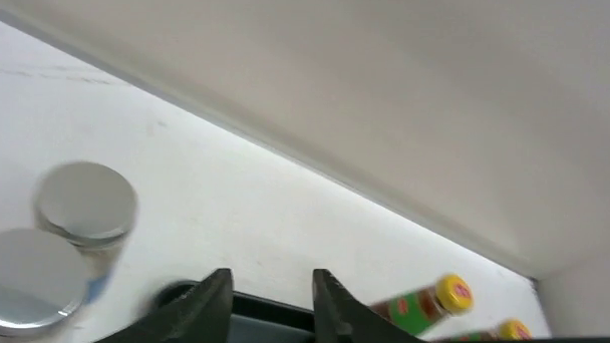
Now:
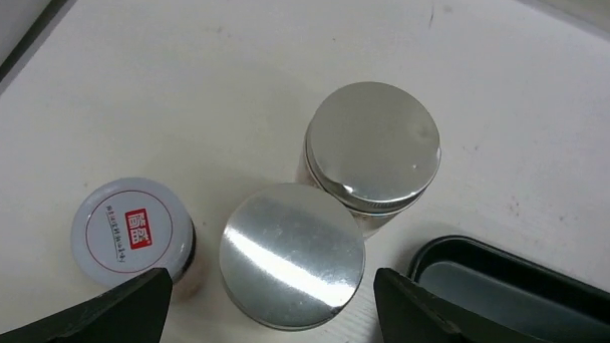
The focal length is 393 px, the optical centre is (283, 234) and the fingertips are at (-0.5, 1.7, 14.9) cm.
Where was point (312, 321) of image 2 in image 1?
[41, 322]
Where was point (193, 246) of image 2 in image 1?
out of view
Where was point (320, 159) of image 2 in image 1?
[46, 211]
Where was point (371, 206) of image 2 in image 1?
[90, 241]
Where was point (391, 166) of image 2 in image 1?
[101, 213]
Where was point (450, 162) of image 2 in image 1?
[176, 230]
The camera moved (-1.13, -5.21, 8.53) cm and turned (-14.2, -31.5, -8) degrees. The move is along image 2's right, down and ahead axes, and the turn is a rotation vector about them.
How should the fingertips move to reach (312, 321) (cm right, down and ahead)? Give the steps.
Same point in image 1: (41, 322)
Lens distortion: small
Without the rotation = (41, 322) rotated by (14.2, 31.5, 8) degrees = (282, 201)
Disparity in y = 201 - 321 = -120 px
Pixels from centre = 201 - 234 = -33 px
Depth = (focal length × move down - pixels from centre × move ahead) / disparity = (393 × (-5.21) - (-33) × 8.53) / (-120) = (-2047.53 - (-281.49)) / (-120) = -1766.04 / (-120) = 14.7 cm
Right of the camera = (x - centre x) × depth / focal length = (312 - 283) × 14.7 / 393 = 1.1 cm
Down from the camera = (y - centre y) × depth / focal length = (321 - 234) × 14.7 / 393 = 3.3 cm
Offset = (right, down, depth) - fingertips = (1.1, 3.3, 14.7) - (-0.5, 1.7, 14.9) = (1.6, 1.6, -0.2) cm
If I closed now, would that point be between the fingertips? yes
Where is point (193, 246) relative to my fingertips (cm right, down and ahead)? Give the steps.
Same point in image 1: out of view, so can't triangulate
Depth ≈ 21.7 cm
Right of the camera = (x - centre x) × depth / focal length = (193 - 283) × 21.7 / 393 = -5.0 cm
Down from the camera = (y - centre y) × depth / focal length = (246 - 234) × 21.7 / 393 = 0.7 cm
Offset = (right, down, depth) - fingertips = (-5.0, 0.7, 21.7) - (-0.5, 1.7, 14.9) = (-4.5, -1.0, 6.8) cm
If I closed now, would that point be between the fingertips? no
